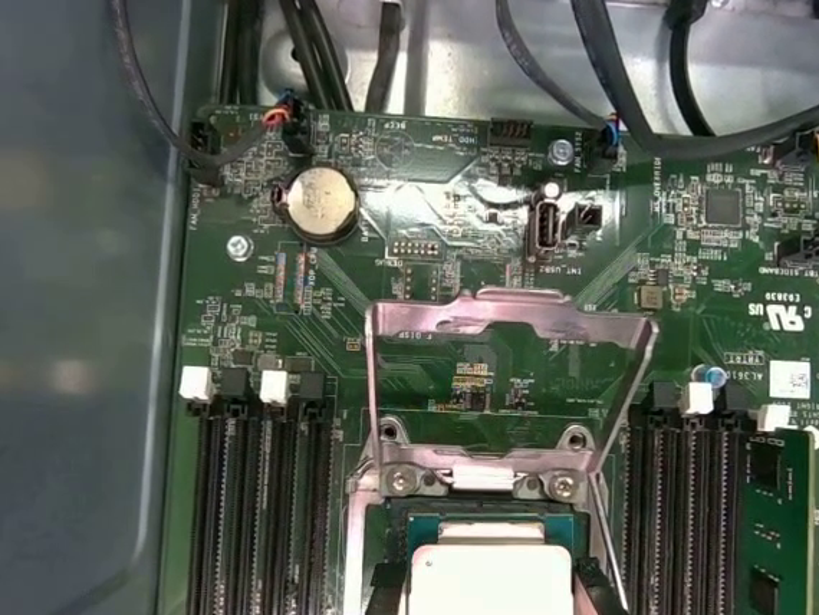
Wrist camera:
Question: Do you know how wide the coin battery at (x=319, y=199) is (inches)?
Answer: approx. 0.9 in

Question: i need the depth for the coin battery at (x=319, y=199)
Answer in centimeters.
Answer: approx. 16.4 cm

